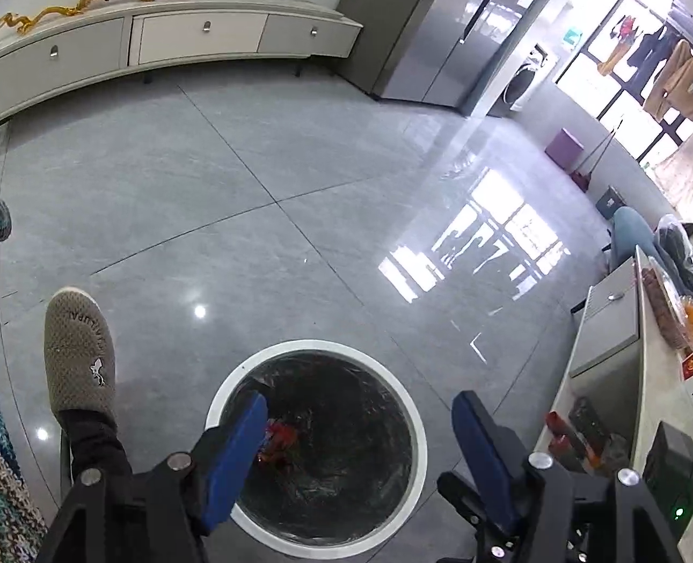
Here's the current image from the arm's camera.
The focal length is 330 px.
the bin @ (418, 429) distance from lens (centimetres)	37
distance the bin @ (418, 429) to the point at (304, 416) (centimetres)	19
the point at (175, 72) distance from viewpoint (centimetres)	119
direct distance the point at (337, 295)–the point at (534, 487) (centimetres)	72
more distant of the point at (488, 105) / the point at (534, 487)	point at (488, 105)
